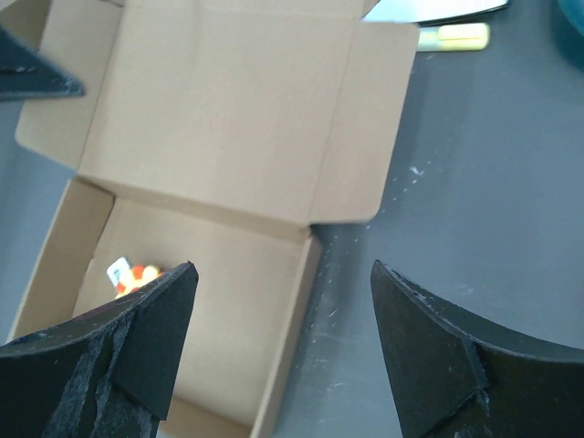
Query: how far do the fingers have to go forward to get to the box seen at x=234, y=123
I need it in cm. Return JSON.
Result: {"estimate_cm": 19.3}
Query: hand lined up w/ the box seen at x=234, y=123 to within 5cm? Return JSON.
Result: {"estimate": false}
